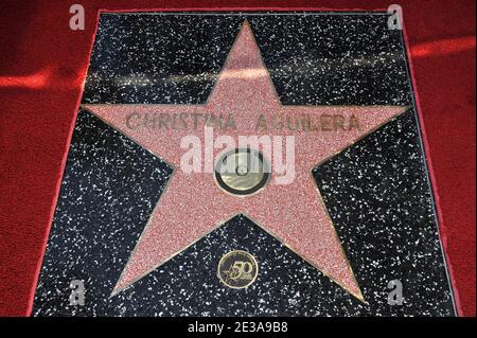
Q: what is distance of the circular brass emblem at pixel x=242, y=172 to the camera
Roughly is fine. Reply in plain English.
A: Measured from the camera, the circular brass emblem at pixel x=242, y=172 is 1.8 m away.
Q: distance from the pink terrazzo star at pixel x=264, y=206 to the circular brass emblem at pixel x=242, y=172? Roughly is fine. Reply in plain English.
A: The circular brass emblem at pixel x=242, y=172 lies at a distance from the pink terrazzo star at pixel x=264, y=206 of about 0.1 m.
